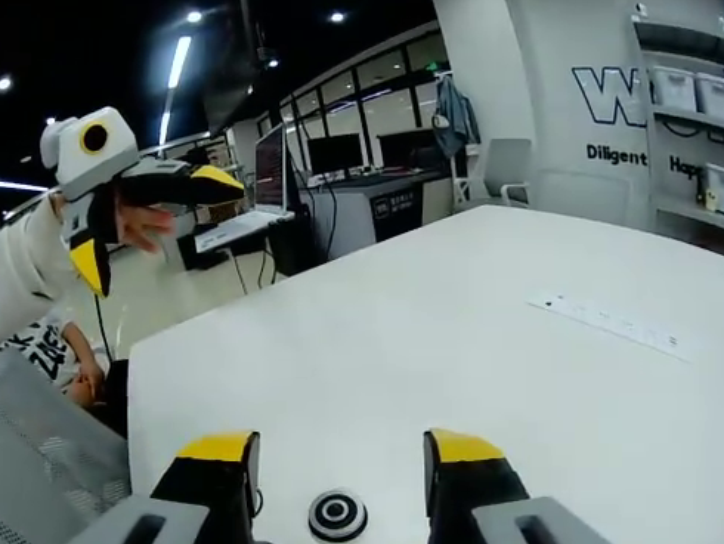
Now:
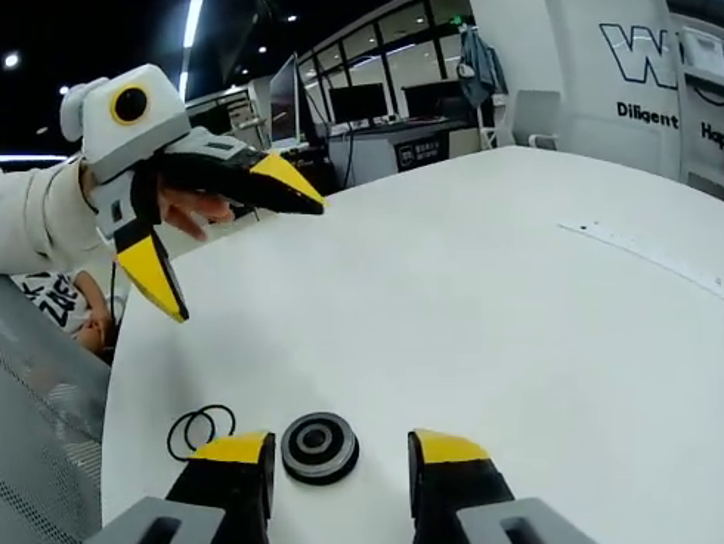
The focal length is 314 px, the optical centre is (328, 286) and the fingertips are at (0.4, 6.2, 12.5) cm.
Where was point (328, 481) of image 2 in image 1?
[346, 539]
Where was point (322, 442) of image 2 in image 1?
[341, 513]
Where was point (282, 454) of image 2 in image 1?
[309, 519]
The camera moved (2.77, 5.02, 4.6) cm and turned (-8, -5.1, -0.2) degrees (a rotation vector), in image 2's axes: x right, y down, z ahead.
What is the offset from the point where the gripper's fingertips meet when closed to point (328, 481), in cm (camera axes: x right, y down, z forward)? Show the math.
In image 1: (346, 539)
Lens distortion: too large to triangulate
Depth by eye: about 14.5 cm
Right of the camera: about 0.0 cm
Down from the camera: about 10.5 cm
From the fingertips = (right, down, depth) - fingertips = (0.0, 10.5, 14.5) - (0.4, 6.2, 12.5) = (-0.4, 4.3, 2.0) cm
Would the fingertips close on that exact spot? no
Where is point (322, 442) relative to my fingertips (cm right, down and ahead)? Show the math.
In image 1: (341, 513)
Lens distortion: noticeable, but triangulation still works here
With the camera's turn undone = (341, 513) rotated by (8, 5.1, 0.2) degrees = (366, 453)
Shift in x = 366 - 322 = 44 px
Pixels from centre = 366 - 328 = 38 px
Depth = (focal length * move right - pixels from centre * move ahead) / shift = (314 * 2.77 - 38 * 4.6) / 44 = (869.78 - 174.8) / 44 = 694.98 / 44 = 15.8 cm
Right of the camera: about -0.3 cm
Down from the camera: about 8.6 cm
From the fingertips = (right, down, depth) - fingertips = (-0.3, 8.6, 15.8) - (0.4, 6.2, 12.5) = (-0.7, 2.4, 3.3) cm
Would the fingertips close on that exact spot? no
